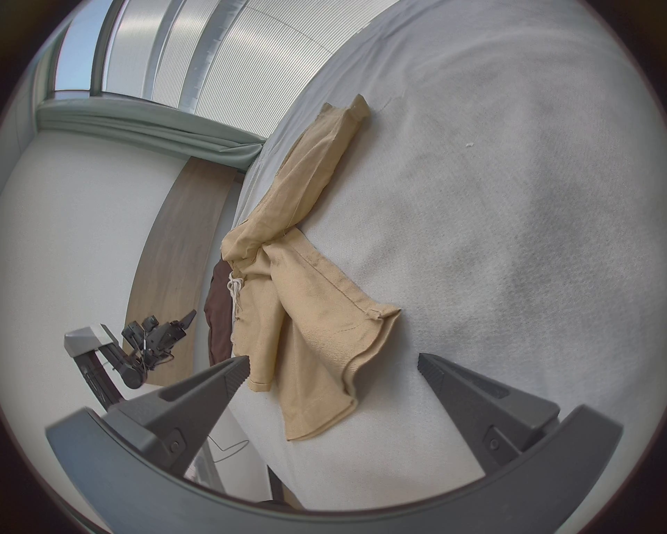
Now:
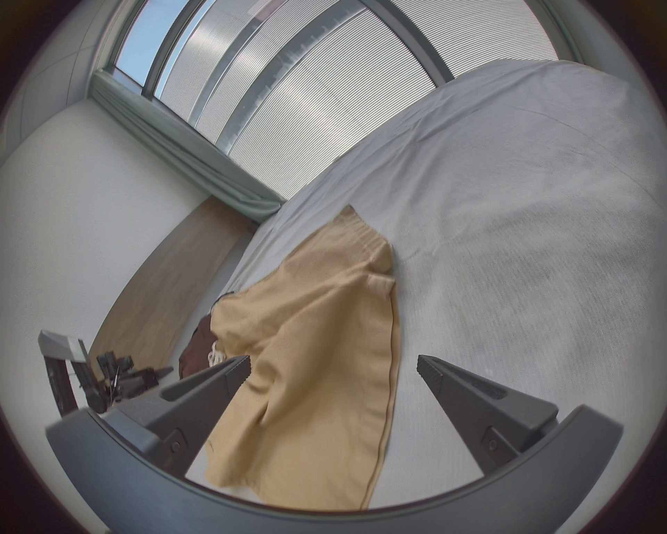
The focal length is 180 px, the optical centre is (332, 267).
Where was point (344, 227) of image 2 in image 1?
[325, 119]
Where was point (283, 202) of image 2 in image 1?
[264, 141]
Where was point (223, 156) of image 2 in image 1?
[191, 115]
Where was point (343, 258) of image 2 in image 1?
[327, 134]
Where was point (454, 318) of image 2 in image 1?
[428, 121]
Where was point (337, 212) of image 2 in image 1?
[317, 114]
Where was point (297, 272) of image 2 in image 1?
[290, 171]
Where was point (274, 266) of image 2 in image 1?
[269, 187]
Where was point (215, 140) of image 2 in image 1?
[176, 105]
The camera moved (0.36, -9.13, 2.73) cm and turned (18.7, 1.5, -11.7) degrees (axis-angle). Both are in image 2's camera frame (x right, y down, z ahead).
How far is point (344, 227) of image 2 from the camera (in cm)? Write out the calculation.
In image 1: (325, 119)
Lens distortion: too large to triangulate
Depth ~ 30.2 cm
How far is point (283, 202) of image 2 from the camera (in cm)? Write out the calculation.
In image 1: (264, 141)
Lens distortion: too large to triangulate
Depth ~ 125.7 cm
